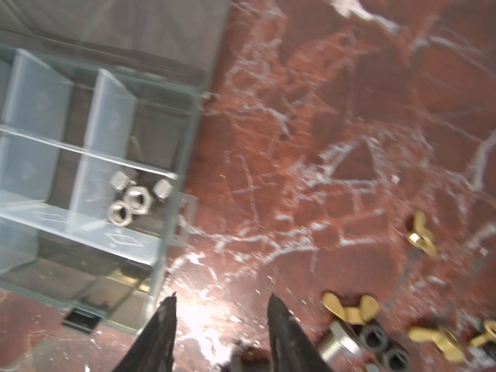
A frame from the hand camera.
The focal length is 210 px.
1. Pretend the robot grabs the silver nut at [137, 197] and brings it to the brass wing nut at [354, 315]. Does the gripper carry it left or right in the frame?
right
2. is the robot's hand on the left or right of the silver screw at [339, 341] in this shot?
left
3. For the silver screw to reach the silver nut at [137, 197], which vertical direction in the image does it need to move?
up
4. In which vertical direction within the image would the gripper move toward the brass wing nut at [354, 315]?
down
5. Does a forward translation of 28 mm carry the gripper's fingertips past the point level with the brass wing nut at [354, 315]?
no
